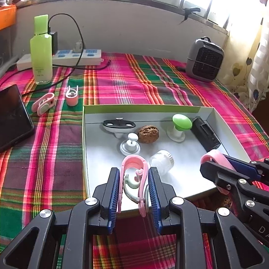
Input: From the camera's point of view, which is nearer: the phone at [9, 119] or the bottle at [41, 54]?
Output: the phone
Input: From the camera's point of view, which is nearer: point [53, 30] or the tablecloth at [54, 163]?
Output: the tablecloth at [54, 163]
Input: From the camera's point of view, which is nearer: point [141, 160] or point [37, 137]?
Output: point [141, 160]
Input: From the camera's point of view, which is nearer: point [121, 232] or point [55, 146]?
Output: point [121, 232]
